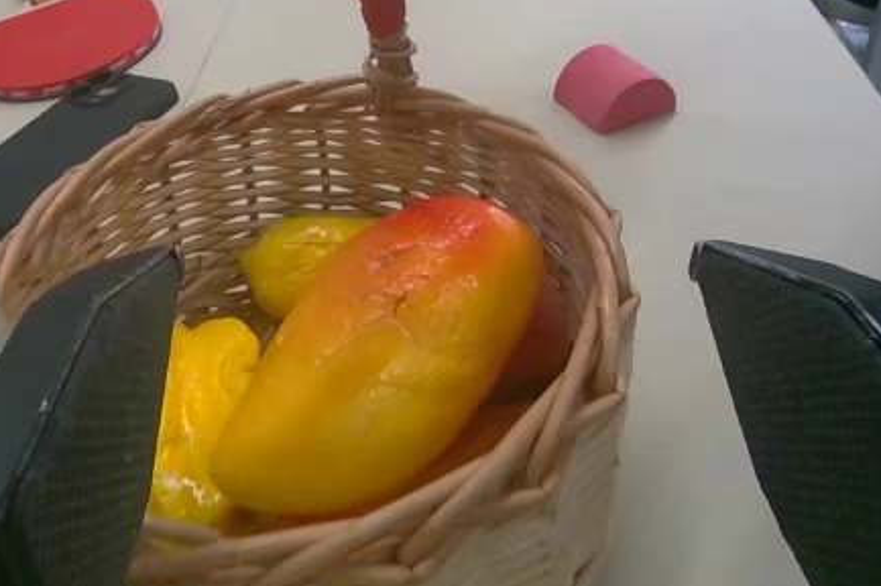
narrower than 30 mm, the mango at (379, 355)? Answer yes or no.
No

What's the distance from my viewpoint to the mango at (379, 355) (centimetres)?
I'd estimate 21.9 cm.

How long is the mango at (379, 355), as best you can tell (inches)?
4.4 in, roughly.

